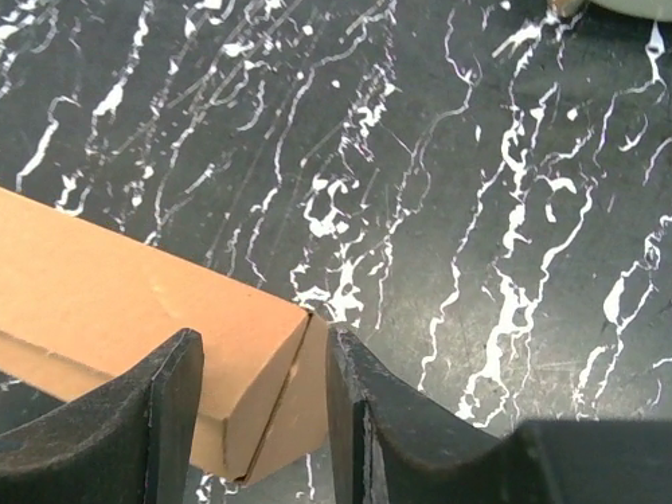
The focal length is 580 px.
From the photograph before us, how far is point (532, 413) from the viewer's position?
0.346 meters

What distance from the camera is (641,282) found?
1.172ft

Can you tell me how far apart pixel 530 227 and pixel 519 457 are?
1.158 ft

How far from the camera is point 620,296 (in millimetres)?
357

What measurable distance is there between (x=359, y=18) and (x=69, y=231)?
291 mm

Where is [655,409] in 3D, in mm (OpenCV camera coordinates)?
(180, 89, 340)

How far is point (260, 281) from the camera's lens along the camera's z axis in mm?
383

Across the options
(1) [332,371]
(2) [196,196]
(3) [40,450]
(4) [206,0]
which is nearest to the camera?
(3) [40,450]

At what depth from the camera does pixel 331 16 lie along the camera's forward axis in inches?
16.69

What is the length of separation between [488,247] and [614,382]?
0.346 ft

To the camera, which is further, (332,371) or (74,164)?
(74,164)

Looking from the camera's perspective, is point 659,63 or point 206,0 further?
point 206,0

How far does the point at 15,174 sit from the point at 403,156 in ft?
0.945

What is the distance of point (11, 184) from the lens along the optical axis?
42.1cm

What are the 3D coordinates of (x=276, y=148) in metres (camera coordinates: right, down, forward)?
(-0.042, -0.071, 0.404)

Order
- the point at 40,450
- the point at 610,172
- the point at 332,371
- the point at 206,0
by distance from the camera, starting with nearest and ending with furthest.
the point at 40,450
the point at 332,371
the point at 610,172
the point at 206,0

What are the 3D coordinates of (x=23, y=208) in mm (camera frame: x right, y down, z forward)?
(-117, -16, 210)

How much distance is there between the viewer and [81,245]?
0.199 m

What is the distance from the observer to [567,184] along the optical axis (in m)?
0.376

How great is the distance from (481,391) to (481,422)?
1.8 centimetres

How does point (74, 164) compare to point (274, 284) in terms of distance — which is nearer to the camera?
point (274, 284)

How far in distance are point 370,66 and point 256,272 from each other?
16.3 centimetres

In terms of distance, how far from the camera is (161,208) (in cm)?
40.3
